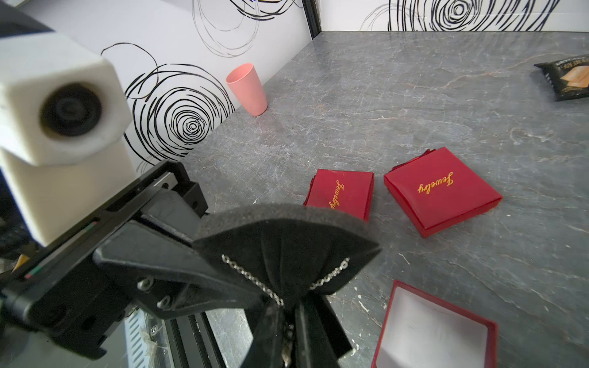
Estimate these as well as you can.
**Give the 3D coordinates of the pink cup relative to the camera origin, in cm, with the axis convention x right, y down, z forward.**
-10.4, -21.8, 48.3

